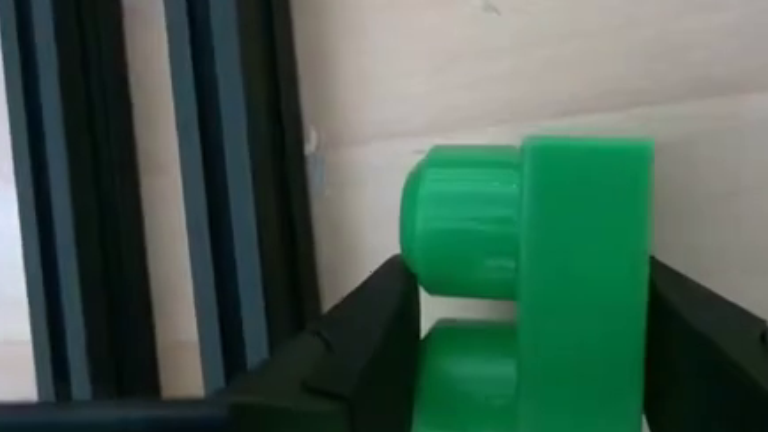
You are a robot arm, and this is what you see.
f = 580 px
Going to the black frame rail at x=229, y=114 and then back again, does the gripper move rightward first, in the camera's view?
No.
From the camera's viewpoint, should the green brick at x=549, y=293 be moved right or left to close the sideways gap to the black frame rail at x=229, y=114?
Left.
